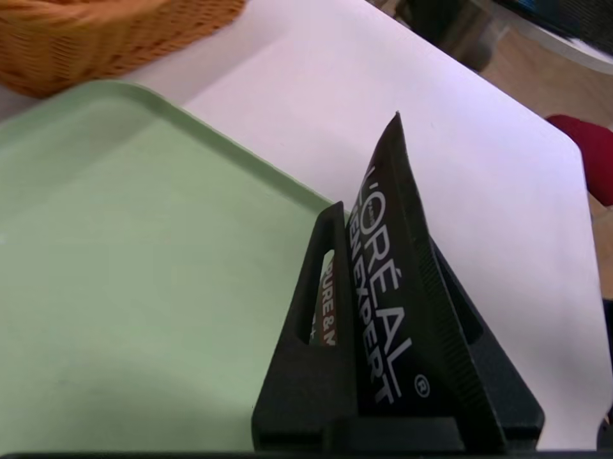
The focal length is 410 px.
extra depth of the surface at x=299, y=93 over the surface at x=69, y=397 (centimeters):
18.9
3D dist the surface at x=373, y=94 to the surface at x=472, y=282 (centimeters):
21.3
range the surface at x=507, y=316 to the surface at x=299, y=93 (centimeters):
25.2
depth order the surface at x=373, y=94 vs the surface at x=507, y=316 - farther:
surface at x=373, y=94
